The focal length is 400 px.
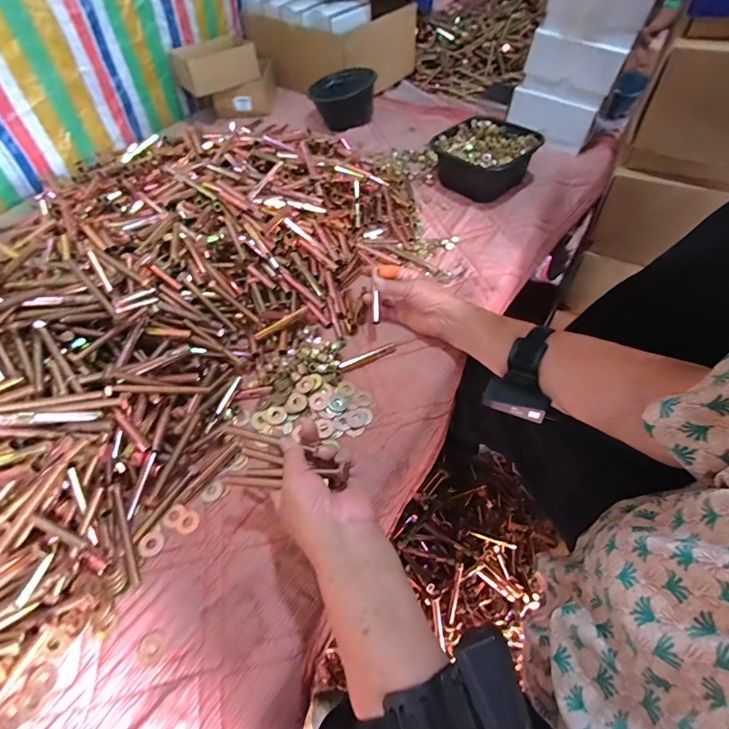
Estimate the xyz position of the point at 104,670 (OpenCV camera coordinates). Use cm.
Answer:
(-22.7, 26.7, 34.6)

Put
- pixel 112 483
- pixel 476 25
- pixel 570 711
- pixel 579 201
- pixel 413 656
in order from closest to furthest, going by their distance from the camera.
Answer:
pixel 413 656
pixel 570 711
pixel 112 483
pixel 579 201
pixel 476 25

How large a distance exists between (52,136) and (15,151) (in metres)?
0.075

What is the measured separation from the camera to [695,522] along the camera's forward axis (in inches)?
10.38

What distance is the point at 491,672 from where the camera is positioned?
0.256 m

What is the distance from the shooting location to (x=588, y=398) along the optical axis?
0.409 metres

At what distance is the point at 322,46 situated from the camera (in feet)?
3.059

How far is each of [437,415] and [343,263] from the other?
285mm

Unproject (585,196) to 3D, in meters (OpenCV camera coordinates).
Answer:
(0.438, -0.333, 0.786)

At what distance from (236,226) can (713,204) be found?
2.586 feet

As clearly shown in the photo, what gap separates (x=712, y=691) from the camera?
217mm

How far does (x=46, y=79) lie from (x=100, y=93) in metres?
0.104

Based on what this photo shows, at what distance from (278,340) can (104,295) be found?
20.9cm

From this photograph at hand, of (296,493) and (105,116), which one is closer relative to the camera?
(296,493)

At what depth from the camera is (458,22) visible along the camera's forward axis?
1.131m

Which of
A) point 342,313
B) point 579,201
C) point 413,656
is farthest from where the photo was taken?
point 579,201

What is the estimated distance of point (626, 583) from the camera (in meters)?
0.284

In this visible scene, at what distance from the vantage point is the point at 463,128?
75.0cm

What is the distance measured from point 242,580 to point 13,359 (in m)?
0.331

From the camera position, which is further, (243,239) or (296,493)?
(243,239)

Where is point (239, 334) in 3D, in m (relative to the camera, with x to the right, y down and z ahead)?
(-0.177, -0.042, 0.564)

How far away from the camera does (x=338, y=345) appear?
0.542 metres

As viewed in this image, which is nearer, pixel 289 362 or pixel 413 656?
pixel 413 656
